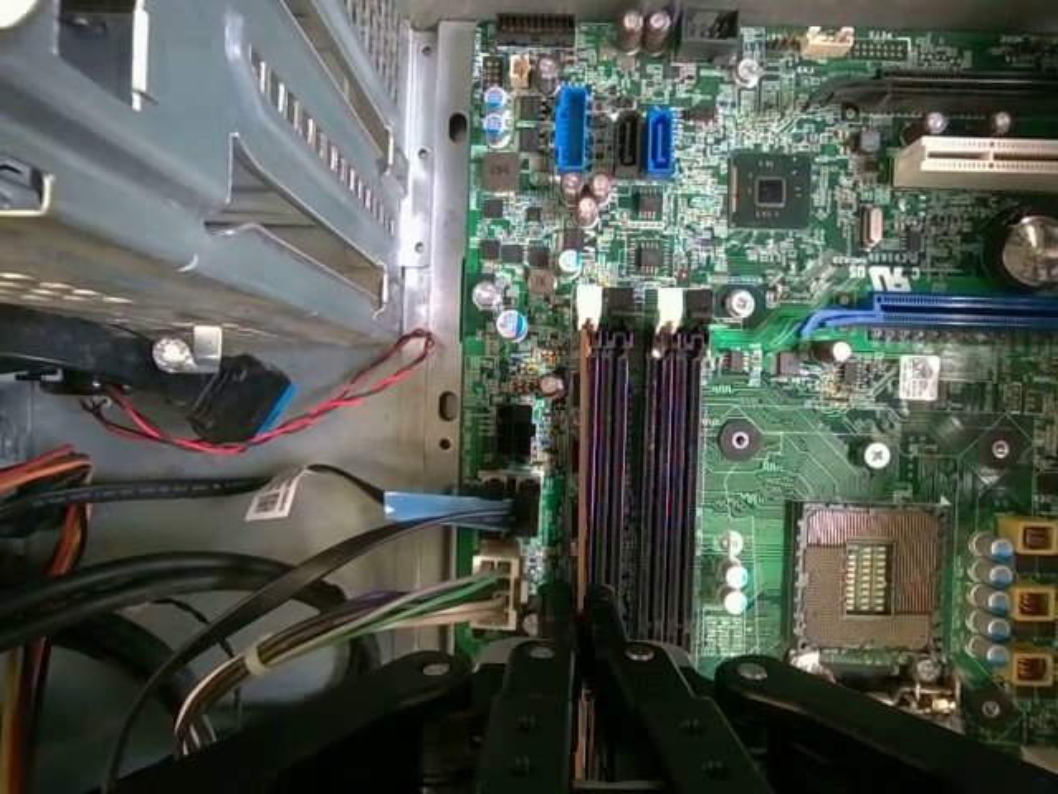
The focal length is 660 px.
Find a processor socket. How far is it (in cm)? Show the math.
Pixel: (868, 571)
Endpoints: (794, 575), (941, 578)
Apparent size = √((941 − 794)² + (578 − 575)²) = 147 px
Real size ≈ 4.3 cm
Distance from the camera = focal length × real size ÷ apparent size = 660 × 4.3 ÷ 147 = 19.3 cm
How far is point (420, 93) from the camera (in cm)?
19.8
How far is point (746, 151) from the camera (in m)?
0.185
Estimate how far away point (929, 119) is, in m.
0.174
